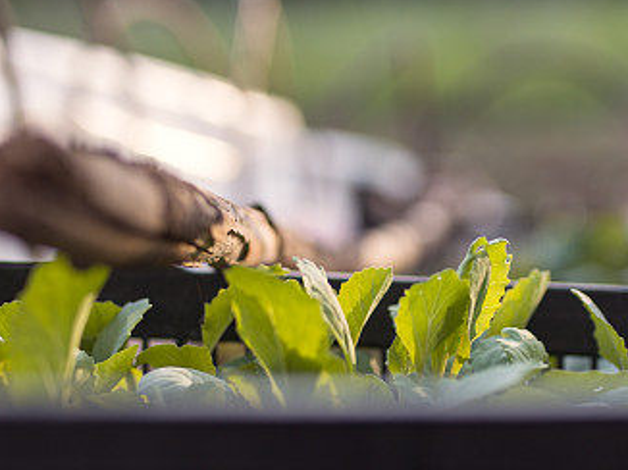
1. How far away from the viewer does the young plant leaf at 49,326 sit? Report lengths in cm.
about 52.4 cm
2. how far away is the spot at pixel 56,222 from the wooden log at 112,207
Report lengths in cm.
about 2.2 cm
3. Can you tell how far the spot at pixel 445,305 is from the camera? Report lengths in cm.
about 59.4 cm
